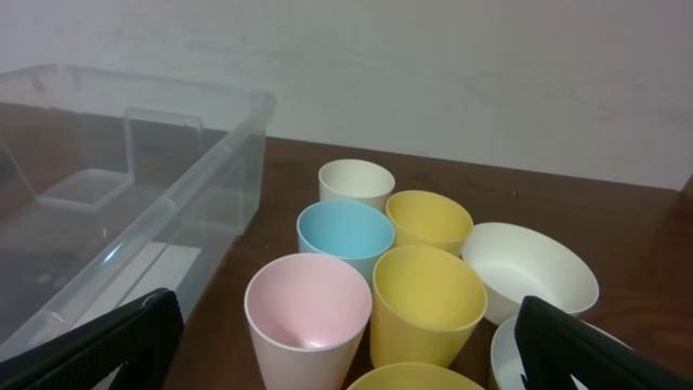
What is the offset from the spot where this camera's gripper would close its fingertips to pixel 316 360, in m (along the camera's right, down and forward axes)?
(-0.014, 0.052, 0.088)

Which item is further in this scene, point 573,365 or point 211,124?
point 211,124

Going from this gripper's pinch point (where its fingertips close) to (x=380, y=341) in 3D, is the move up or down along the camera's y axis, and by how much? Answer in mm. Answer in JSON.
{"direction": "down", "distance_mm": 63}

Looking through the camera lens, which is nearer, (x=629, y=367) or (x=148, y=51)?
(x=629, y=367)

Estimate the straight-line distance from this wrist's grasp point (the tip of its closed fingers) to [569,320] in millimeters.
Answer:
53

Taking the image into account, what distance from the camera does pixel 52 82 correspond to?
389 mm

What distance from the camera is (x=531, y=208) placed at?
491 millimetres

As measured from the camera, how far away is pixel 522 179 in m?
0.57

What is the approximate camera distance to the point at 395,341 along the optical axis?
0.713 ft

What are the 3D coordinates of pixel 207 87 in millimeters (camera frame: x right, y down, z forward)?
(-151, -118, 389)

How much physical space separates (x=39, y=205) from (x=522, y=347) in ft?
1.61

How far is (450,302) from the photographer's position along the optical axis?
10.13 inches

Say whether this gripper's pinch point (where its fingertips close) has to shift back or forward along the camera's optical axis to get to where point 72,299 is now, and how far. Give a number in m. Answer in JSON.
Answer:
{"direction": "forward", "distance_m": 0.048}

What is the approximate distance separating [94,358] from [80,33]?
681mm

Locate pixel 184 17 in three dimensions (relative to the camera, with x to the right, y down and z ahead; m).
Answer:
(-0.240, -0.265, 0.527)

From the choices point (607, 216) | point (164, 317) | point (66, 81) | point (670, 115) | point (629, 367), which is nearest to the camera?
point (629, 367)

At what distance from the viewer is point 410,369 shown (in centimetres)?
21.4

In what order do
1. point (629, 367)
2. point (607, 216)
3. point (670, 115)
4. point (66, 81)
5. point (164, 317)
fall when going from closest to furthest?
point (629, 367) < point (164, 317) < point (66, 81) < point (607, 216) < point (670, 115)

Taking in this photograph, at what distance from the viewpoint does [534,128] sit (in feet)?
1.86

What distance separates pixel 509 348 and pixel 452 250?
8.4 centimetres

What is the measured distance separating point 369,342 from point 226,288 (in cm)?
13.9

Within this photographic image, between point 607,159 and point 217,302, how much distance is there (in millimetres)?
637

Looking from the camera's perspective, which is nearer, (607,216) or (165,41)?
(607,216)

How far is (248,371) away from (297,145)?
0.41 meters

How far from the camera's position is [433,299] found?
26.6cm

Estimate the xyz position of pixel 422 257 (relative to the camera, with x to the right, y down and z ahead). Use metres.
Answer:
(0.059, 0.048, 0.262)

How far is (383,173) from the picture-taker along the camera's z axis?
0.36 meters
